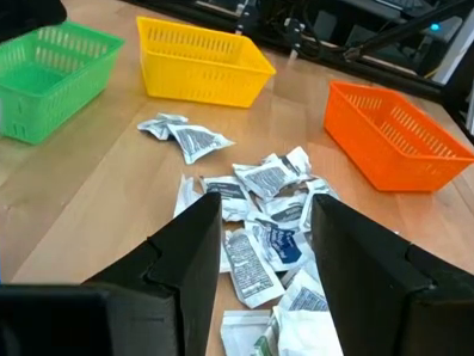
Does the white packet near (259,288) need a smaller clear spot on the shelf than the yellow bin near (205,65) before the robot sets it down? yes
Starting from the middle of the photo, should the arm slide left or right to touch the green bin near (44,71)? left
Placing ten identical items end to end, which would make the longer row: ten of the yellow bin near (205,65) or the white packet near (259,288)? the yellow bin
